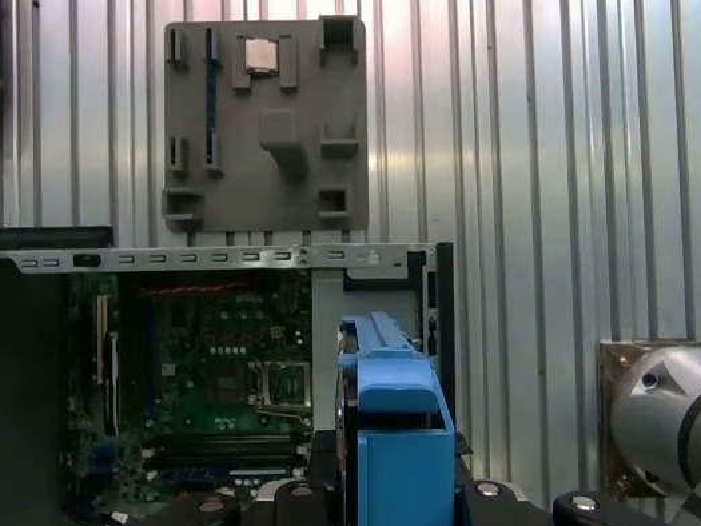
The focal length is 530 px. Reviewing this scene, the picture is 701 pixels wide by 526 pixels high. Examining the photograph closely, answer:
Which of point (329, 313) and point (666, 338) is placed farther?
point (666, 338)

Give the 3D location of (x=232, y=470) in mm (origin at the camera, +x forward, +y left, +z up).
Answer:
(514, 114, -200)

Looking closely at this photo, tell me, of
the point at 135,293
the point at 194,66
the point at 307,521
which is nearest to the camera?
the point at 307,521

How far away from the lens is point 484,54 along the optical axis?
55.4cm

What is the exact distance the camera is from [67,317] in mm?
525

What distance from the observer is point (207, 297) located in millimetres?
528

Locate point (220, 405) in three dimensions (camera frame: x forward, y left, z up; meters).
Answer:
(0.527, 0.128, -0.141)

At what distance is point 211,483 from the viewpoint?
512mm

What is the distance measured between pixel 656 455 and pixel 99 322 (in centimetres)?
54.1

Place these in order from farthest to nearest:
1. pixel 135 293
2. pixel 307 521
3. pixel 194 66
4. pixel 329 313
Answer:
pixel 194 66 > pixel 135 293 > pixel 329 313 > pixel 307 521

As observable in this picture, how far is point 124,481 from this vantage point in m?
0.523

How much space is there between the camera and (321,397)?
1.278 ft

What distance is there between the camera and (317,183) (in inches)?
21.40

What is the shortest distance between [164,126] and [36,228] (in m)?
0.188

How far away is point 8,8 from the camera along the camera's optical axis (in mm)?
547

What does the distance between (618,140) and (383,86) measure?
0.255 m

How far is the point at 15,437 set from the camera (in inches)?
16.64

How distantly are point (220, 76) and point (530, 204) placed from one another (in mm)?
348

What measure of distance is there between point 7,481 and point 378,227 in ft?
1.266

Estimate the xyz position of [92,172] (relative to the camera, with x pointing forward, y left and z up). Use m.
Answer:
(0.547, 0.268, 0.094)

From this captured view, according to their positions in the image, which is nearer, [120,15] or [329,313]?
[329,313]

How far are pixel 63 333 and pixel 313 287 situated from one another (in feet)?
0.946

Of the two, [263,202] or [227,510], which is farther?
[263,202]
